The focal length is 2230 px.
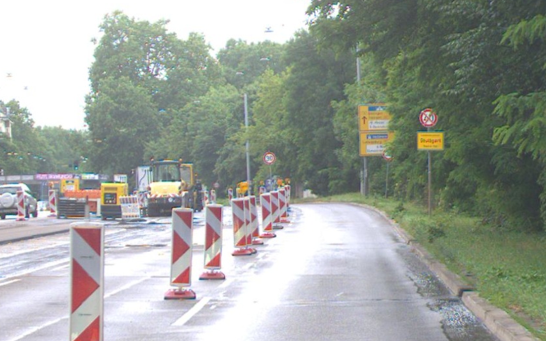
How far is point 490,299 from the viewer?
92.1ft

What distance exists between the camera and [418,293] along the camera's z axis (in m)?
30.0

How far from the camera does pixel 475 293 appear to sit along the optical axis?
2996 centimetres

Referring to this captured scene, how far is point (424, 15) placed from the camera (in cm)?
5337

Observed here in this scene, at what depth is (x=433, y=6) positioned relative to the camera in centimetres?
5360

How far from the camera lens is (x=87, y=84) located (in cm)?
1939

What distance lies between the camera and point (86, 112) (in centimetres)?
1950
